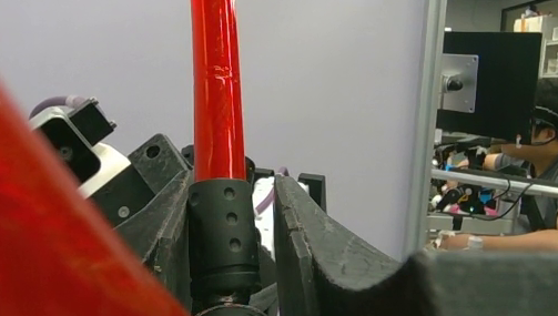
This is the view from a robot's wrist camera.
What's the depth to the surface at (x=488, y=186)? Close to 38.8 in.
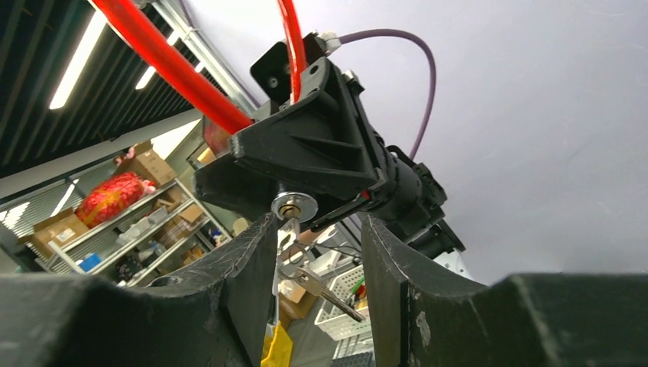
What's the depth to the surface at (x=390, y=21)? Close to 21.1 in.
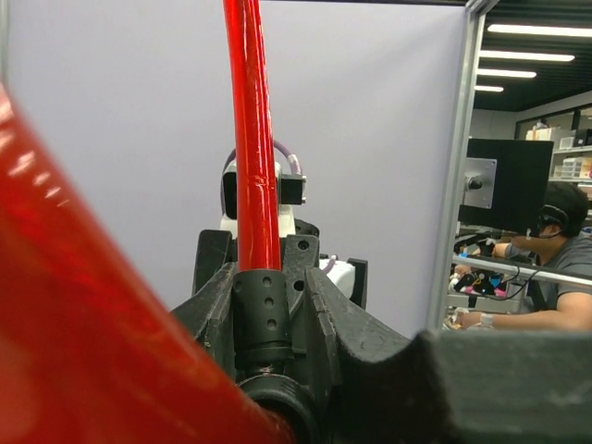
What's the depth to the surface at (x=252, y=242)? Close to 4.8 in.
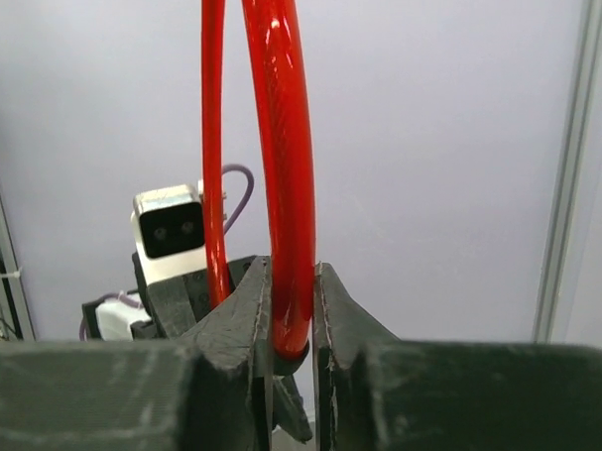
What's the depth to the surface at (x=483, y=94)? Close to 30.5 in.
